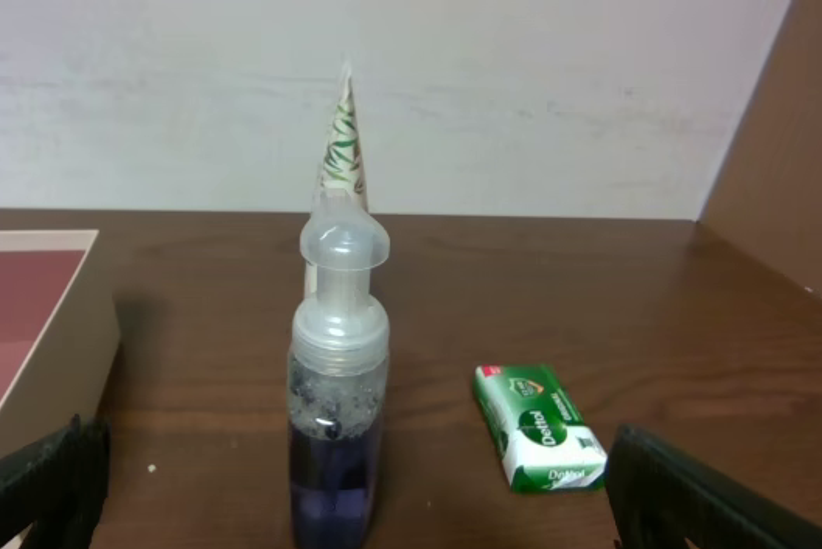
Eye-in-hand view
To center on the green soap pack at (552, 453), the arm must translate right.
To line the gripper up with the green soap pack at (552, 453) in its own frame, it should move 0.109 meters right and 0.135 meters down.
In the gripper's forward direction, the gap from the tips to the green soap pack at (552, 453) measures 0.144 meters.
